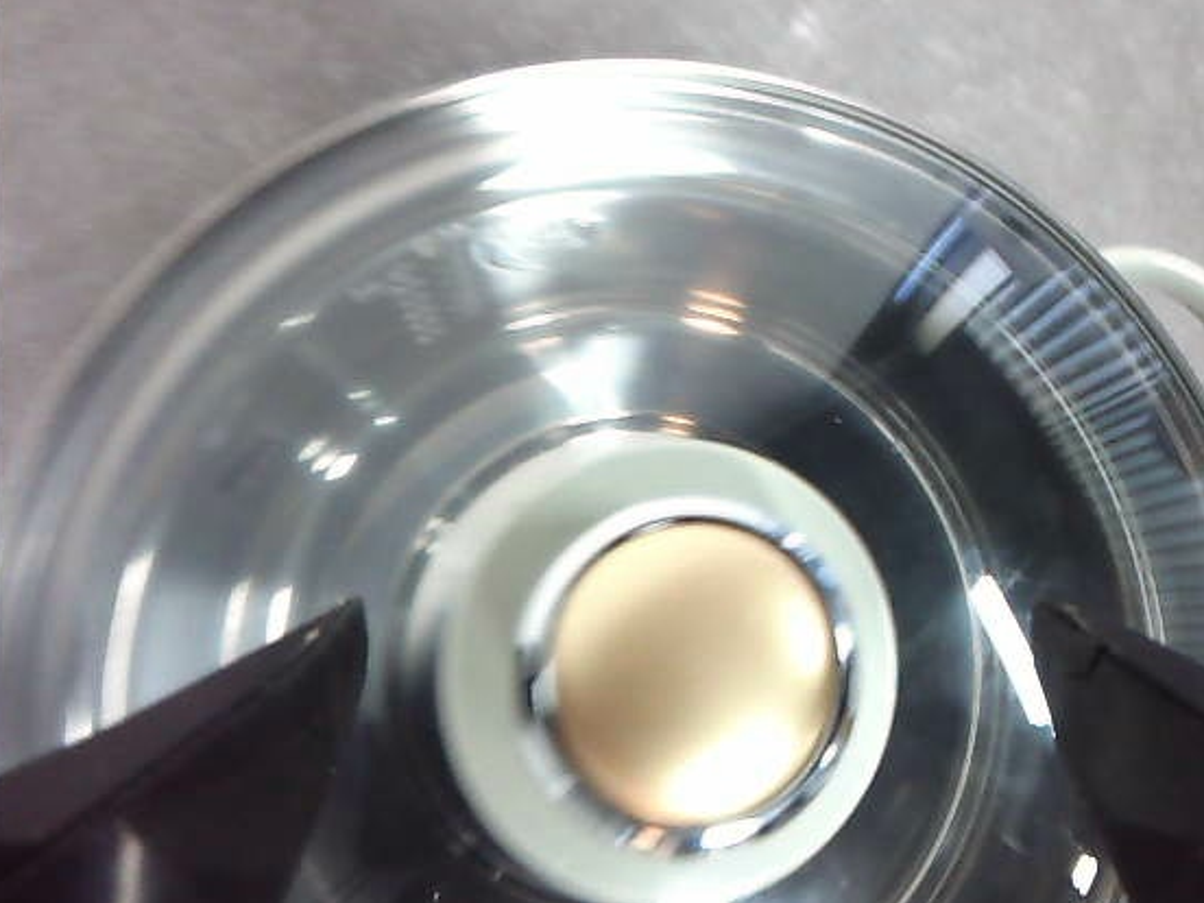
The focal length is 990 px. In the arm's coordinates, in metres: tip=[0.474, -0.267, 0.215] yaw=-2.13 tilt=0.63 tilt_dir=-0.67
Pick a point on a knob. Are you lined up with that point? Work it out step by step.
Knob: pixel (681, 679)
Spot straight below the gripper: (697, 631)
Gap right in the image ≈ -0.002 m
Gap up in the image ≈ -0.006 m
Image right, in the arm's axes = (cos(yaw), sin(yaw)) = (cos(-2.13), sin(-2.13)) = (-0.531, -0.848)
Image up, in the arm's axes = (-sin(yaw), cos(yaw)) = (0.848, -0.531)
Move = gap right · image right + gap up · image up = -0.002 · (-0.531, -0.848) + (-0.006) · (0.848, -0.531) = (-0.004, 0.005) m
New position = tip + move = (0.474, -0.267) + (-0.004, 0.005) = (0.470, -0.262) m
Distance to move = √((-0.004)² + 0.005²) = 0.006 m
Lined up (within 0.02 m)? 0.006 < 0.02, so yes
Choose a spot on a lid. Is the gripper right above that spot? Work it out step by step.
Lid: pixel (642, 452)
Spot straight below the gripper: (697, 631)
Gap right in the image ≈ -0.008 m
Gap up in the image ≈ 0.029 m
Image right, in the arm's axes = (cos(yaw), sin(yaw)) = (cos(-2.13), sin(-2.13)) = (-0.531, -0.848)
Image up, in the arm's axes = (-sin(yaw), cos(yaw)) = (0.848, -0.531)
Move = gap right · image right + gap up · image up = -0.008 · (-0.531, -0.848) + 0.029 · (0.848, -0.531) = (0.029, -0.009) m
New position = tip + move = (0.474, -0.267) + (0.029, -0.009) = (0.503, -0.276) m
Distance to move = √(0.029² + (-0.009)²) = 0.030 m
Lined up (within 0.02 m)? 0.030 ≥ 0.02, so no
